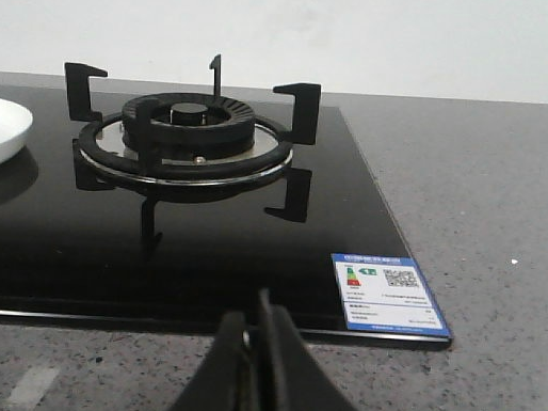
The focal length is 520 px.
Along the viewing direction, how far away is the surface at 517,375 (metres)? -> Maybe 0.23 m.
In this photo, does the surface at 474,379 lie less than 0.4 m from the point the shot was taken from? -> Yes.
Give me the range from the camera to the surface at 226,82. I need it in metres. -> I'd estimate 0.71 m.
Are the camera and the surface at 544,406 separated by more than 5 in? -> Yes.
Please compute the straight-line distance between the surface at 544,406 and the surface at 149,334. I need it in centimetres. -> Close to 17 cm.
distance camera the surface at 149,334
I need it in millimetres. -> Estimated at 233 mm.
